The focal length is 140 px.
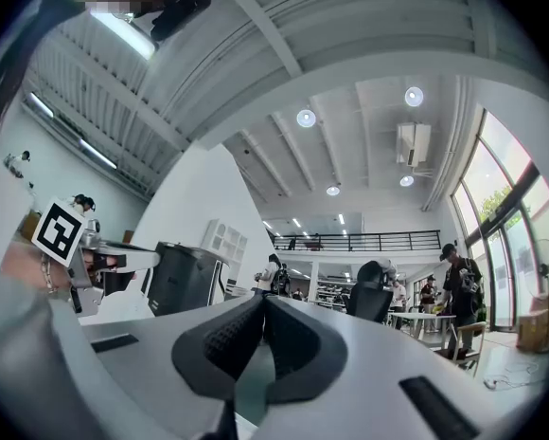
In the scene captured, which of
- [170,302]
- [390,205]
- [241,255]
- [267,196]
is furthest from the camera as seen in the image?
[267,196]

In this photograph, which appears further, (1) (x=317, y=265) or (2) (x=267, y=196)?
(2) (x=267, y=196)

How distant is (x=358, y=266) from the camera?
18.258 feet

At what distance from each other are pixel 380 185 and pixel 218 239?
7.29 metres

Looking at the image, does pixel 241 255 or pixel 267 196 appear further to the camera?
pixel 267 196

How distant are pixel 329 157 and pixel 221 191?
4907mm

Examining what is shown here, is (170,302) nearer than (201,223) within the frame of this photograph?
Yes

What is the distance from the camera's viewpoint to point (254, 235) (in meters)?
3.80

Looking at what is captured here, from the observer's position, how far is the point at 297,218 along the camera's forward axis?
24.854 feet

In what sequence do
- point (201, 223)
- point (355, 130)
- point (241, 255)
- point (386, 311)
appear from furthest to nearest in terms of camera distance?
1. point (355, 130)
2. point (241, 255)
3. point (201, 223)
4. point (386, 311)

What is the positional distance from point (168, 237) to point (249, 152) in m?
4.86

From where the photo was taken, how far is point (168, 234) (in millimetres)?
1896

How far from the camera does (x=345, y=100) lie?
3.45 m

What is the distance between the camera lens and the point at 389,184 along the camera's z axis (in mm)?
5665

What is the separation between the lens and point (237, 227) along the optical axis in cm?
327.2

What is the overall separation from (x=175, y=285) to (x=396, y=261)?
21.565ft

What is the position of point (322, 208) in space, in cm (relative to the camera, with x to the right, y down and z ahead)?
(238.2, -59.3, 694.4)

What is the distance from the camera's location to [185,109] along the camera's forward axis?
1400 millimetres

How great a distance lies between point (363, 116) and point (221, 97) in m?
4.64

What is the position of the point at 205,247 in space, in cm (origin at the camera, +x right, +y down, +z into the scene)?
(-125.0, 49.1, 241.0)

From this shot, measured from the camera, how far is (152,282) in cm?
105.2

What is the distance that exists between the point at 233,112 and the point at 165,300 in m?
1.91

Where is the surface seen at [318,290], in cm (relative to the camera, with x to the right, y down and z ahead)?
(187.2, 294.5, 551.5)
